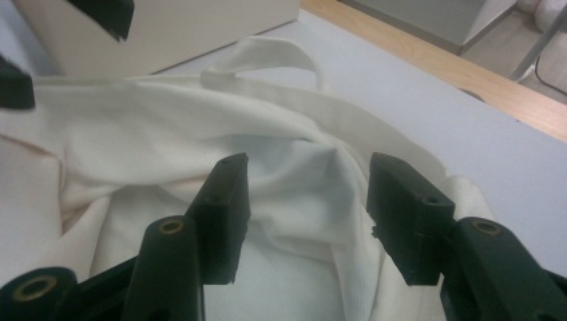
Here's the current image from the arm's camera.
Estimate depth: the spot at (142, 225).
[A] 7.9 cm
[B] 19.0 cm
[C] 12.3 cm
B
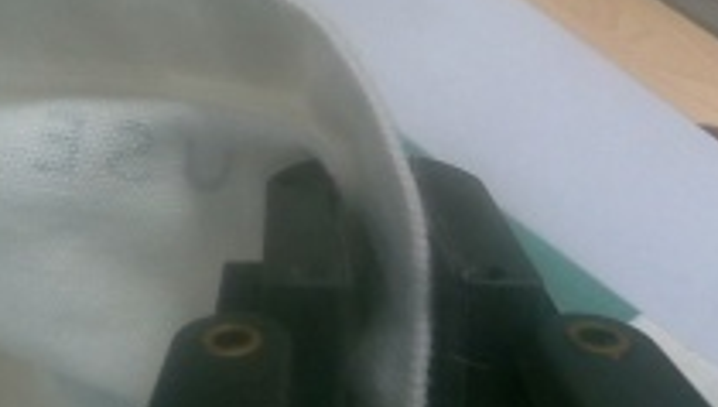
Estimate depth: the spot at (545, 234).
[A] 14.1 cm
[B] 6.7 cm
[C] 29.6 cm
C
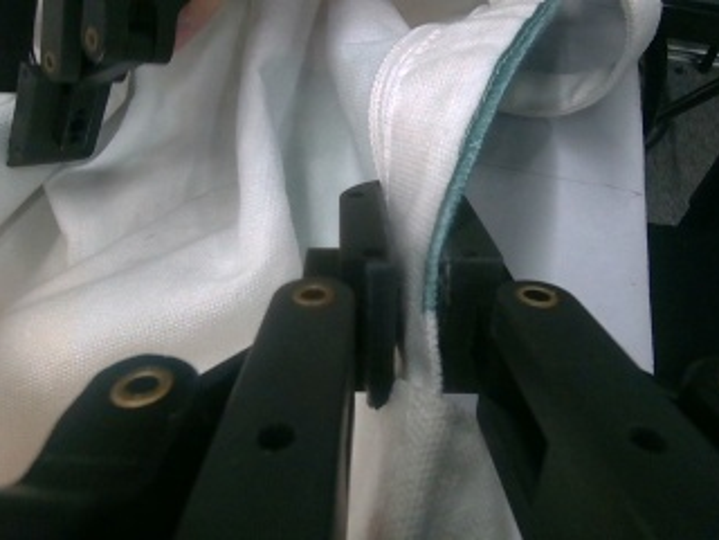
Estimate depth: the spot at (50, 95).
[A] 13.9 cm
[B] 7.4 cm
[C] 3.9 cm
A
